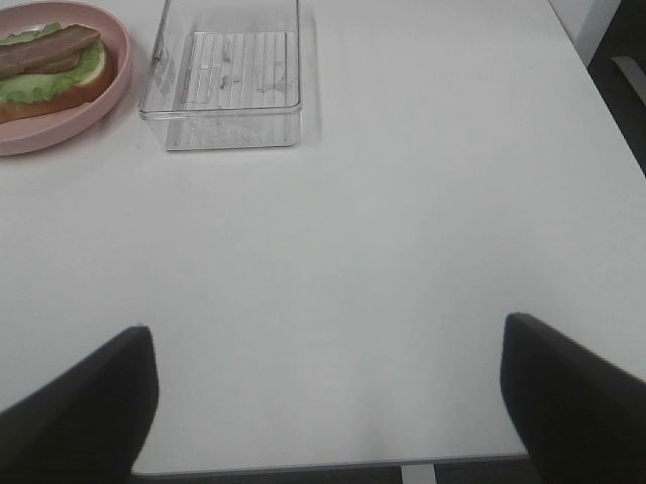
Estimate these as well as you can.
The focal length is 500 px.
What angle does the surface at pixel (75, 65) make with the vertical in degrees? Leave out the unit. 72
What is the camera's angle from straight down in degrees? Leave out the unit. 32
